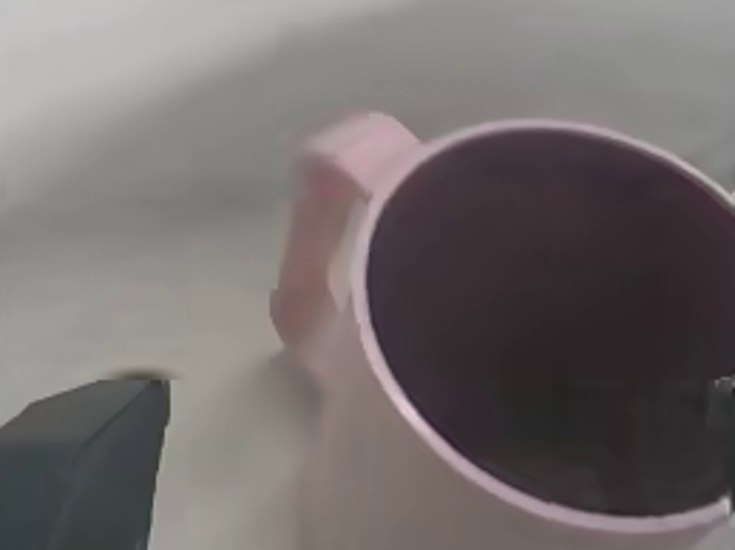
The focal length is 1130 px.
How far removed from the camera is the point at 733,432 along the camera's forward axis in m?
0.10

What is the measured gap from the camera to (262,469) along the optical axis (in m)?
0.26

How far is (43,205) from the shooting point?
0.30 metres

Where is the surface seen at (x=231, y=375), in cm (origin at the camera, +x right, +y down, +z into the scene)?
(-3.3, 2.5, 27.5)

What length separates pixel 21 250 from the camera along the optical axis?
288 mm

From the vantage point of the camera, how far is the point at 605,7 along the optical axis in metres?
0.37

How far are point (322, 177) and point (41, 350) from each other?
3.59 inches

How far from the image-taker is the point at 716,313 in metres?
0.21

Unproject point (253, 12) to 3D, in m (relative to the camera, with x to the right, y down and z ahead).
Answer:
(-0.035, -0.081, 0.351)

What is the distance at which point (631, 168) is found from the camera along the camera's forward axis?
0.678 ft

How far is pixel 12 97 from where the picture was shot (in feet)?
1.04

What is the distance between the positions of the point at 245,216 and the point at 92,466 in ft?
0.74

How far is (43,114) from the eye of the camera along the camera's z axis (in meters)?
0.32

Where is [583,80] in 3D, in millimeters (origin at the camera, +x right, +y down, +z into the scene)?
(67, -60, 353)
